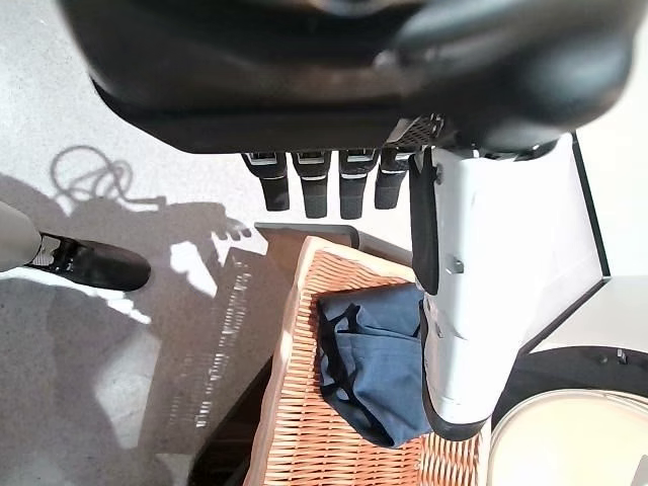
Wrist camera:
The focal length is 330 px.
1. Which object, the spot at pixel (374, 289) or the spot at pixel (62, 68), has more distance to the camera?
The spot at pixel (62, 68)
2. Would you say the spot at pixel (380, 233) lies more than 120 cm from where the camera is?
No
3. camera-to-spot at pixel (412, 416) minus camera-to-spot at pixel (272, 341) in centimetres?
-26.5 cm
